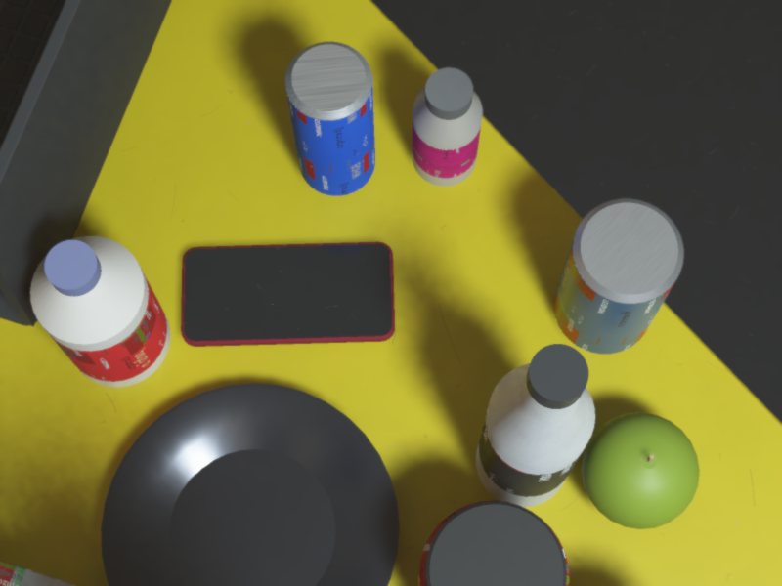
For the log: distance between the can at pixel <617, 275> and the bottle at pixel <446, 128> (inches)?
Around 6.0 inches.
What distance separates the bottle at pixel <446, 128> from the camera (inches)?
Around 36.5 inches.
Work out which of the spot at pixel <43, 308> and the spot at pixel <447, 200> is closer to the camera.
The spot at pixel <43, 308>.
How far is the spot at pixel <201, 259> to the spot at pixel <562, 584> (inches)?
Around 13.1 inches.
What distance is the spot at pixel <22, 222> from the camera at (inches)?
Around 33.9 inches.
